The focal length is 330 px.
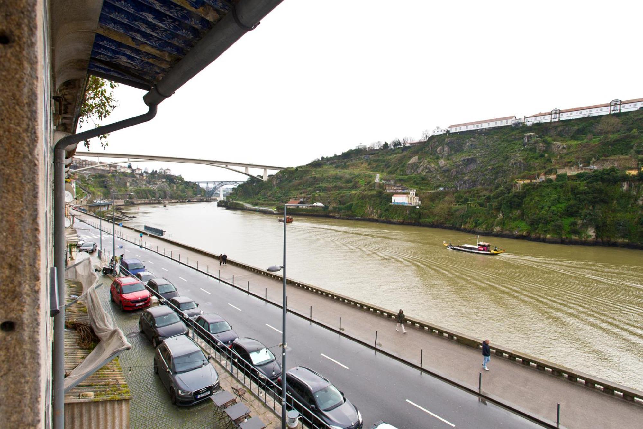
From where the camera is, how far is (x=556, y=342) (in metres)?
13.0

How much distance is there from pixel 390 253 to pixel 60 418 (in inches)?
1124

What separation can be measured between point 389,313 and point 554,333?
23.6 ft

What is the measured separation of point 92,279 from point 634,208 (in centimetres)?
4975

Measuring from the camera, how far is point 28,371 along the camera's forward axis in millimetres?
1064

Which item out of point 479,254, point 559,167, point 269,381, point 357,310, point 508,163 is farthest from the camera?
point 508,163

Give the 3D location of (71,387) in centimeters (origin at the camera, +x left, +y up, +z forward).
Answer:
(255, -176, 337)

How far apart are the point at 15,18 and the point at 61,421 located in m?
2.82

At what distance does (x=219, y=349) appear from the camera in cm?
901

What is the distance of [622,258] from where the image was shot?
2952 cm

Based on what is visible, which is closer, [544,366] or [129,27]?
[129,27]

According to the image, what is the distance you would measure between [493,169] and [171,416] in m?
69.5

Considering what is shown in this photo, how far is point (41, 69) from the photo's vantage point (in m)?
1.09

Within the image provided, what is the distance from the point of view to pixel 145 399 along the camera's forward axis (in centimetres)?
703

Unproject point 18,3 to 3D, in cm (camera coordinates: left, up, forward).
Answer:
(87, 60, 95)

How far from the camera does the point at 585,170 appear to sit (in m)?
44.7

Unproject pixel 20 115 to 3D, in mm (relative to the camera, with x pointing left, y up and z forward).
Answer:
(924, 303, 1015)

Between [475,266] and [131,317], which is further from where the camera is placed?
[475,266]

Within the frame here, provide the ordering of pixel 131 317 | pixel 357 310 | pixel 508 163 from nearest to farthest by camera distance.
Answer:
pixel 131 317 → pixel 357 310 → pixel 508 163

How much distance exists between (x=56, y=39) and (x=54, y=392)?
2.56 m

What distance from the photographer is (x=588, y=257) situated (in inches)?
1176

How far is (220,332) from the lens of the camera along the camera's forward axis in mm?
9922

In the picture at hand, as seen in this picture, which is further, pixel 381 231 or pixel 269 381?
pixel 381 231
